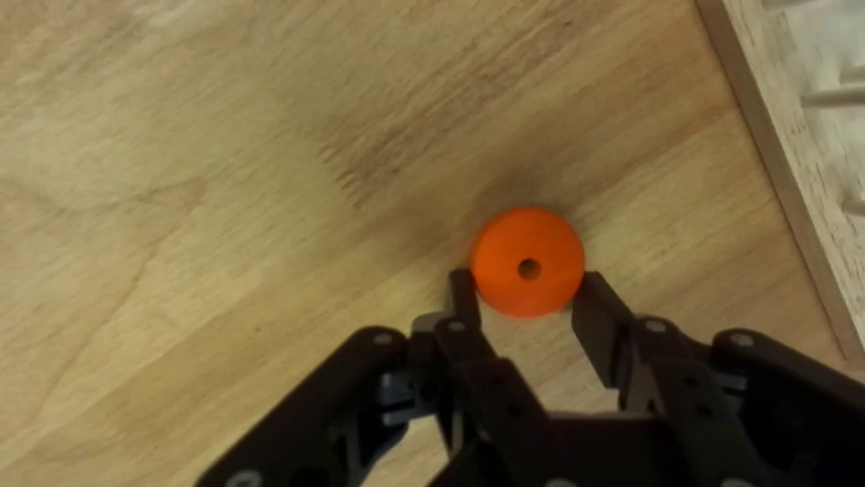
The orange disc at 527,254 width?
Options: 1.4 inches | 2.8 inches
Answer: 1.4 inches
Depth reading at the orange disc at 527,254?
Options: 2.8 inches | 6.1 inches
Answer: 6.1 inches
